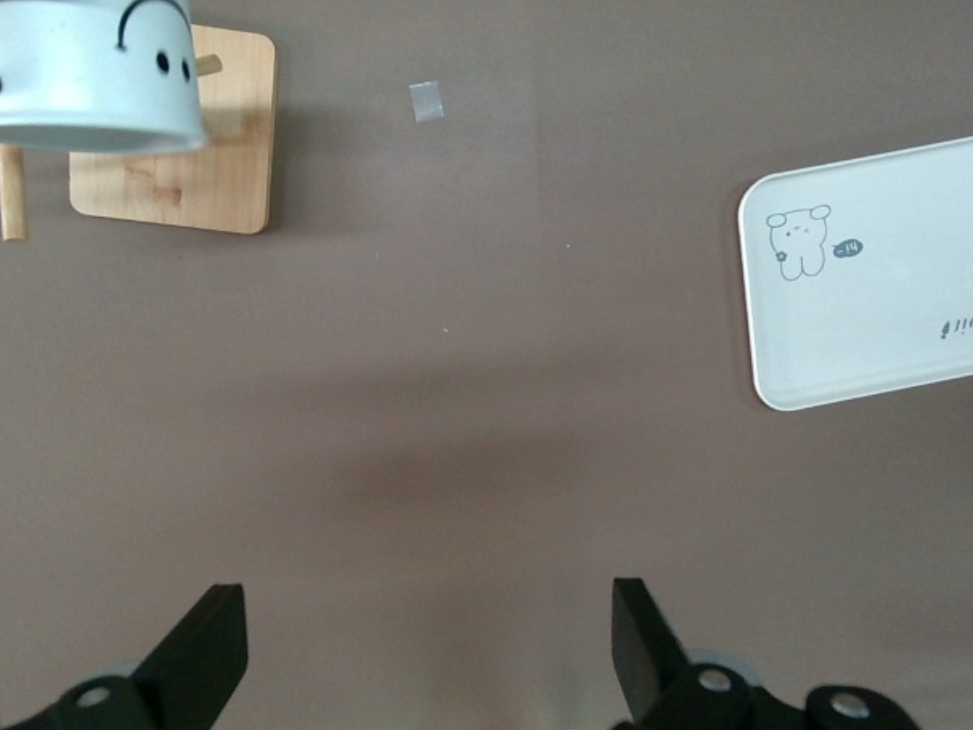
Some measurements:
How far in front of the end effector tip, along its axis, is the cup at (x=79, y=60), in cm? 10.0 cm
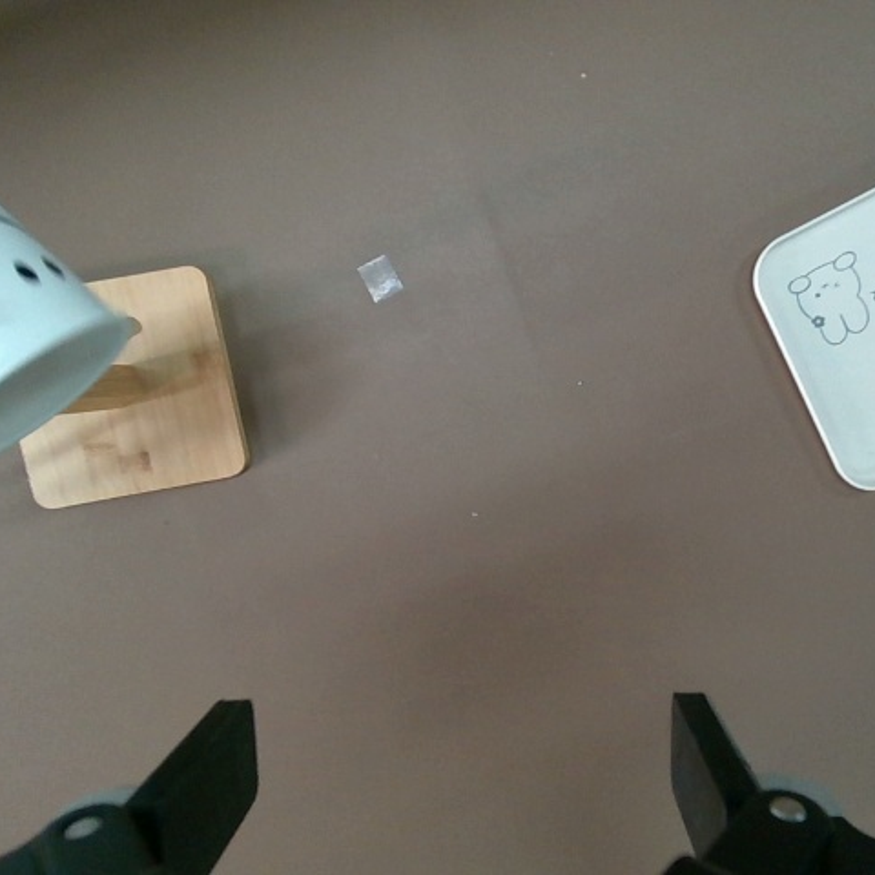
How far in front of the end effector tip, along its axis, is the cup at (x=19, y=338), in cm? 10.1 cm
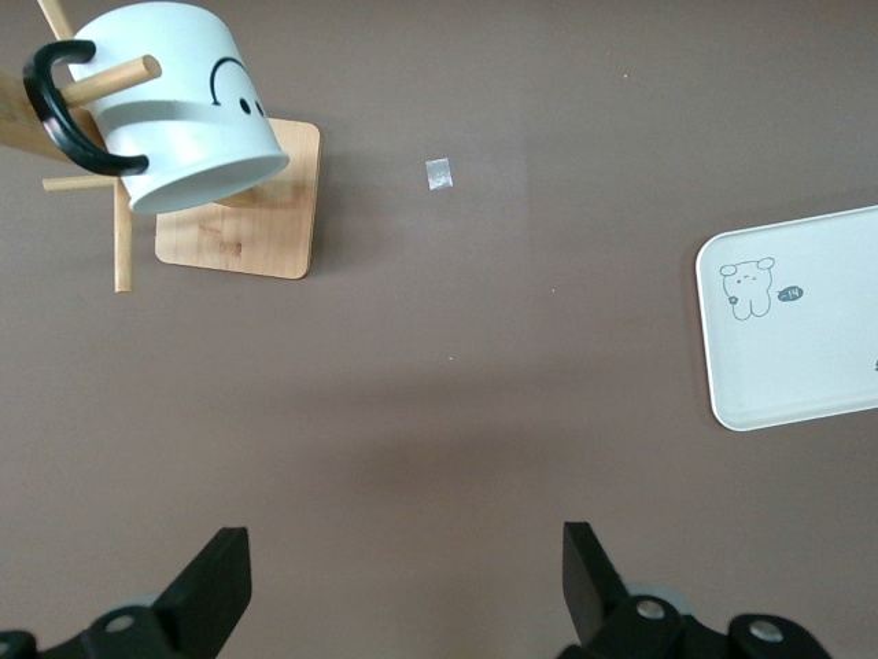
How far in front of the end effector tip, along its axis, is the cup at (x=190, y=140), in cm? 11.5 cm
